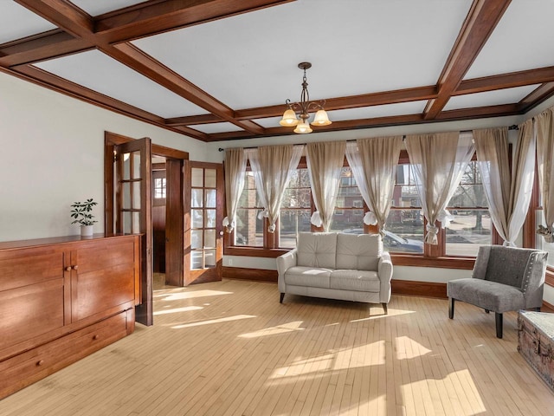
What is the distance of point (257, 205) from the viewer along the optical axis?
19.1ft

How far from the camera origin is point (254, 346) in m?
3.08

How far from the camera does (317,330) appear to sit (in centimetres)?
347

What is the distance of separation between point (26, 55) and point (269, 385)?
3.39 metres

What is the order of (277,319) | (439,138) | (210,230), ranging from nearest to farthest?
(277,319) < (439,138) < (210,230)

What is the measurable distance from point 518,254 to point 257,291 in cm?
355

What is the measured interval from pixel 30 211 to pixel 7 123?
0.86 meters

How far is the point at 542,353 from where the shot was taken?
96.6 inches

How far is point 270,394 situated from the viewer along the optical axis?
2289 mm

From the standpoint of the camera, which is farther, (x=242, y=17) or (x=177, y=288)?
(x=177, y=288)

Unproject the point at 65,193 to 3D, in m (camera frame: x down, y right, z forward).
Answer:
(-0.16, -2.38, 3.47)

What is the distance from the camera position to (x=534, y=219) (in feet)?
13.5

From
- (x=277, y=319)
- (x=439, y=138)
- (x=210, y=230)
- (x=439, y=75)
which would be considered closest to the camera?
(x=439, y=75)

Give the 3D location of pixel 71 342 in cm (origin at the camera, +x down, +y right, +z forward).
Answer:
(120, -183, 273)

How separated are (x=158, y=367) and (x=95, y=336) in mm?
770

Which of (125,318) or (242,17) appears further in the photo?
(125,318)

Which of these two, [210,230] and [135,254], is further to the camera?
[210,230]

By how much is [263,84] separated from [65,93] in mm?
2228

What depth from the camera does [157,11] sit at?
6.68 feet

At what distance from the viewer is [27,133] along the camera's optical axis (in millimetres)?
3090

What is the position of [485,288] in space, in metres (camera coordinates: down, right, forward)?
(0.89, 2.31, 3.41)

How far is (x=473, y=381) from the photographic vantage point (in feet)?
7.98

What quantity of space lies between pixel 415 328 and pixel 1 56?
486cm
